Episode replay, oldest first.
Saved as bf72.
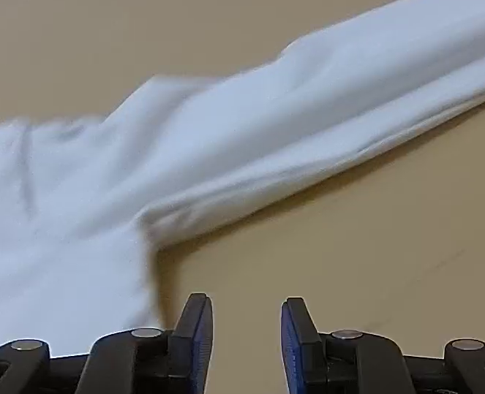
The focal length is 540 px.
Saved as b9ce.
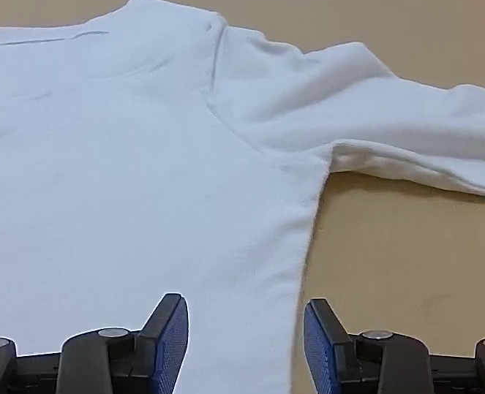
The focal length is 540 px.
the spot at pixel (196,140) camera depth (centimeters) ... 32.7
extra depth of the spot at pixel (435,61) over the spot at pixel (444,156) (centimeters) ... 11.1
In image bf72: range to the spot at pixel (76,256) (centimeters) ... 28.6
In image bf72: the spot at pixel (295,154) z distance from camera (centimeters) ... 27.5
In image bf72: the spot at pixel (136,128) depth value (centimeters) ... 32.2
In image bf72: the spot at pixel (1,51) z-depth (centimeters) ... 52.5
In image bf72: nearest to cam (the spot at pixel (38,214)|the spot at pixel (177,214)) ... spot at pixel (177,214)
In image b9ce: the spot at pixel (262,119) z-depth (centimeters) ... 34.0
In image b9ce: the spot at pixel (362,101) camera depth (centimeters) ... 35.9
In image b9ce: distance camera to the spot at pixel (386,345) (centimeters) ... 9.6
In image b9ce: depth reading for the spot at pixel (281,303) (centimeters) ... 25.6
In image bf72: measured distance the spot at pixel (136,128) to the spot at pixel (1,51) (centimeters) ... 30.1
